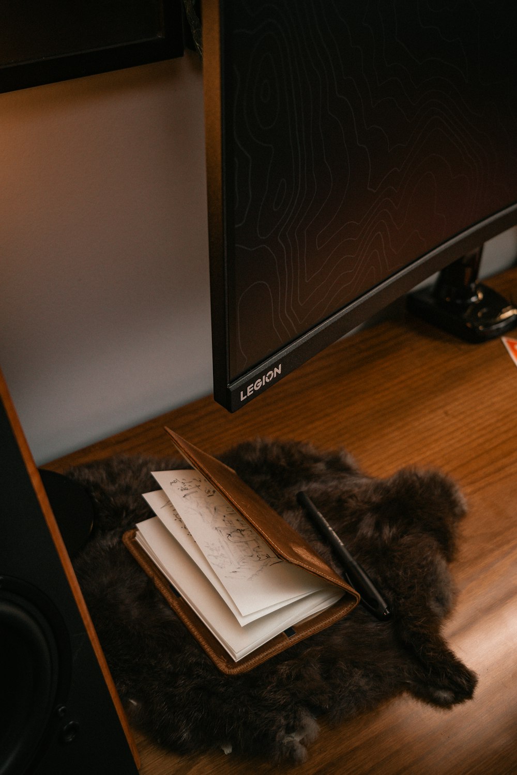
Do you think the spot at column 409, row 482 or the leather notebook at column 273, row 539 is closer to the camera?
=> The leather notebook at column 273, row 539
Give me the depth of the open notebook at column 233, row 563.
=> 0.808 m
Which of these two is further from the camera: the black pen, the spot at column 273, row 73?
=> The black pen
Give me the depth of the fur rug.
=> 0.780 m
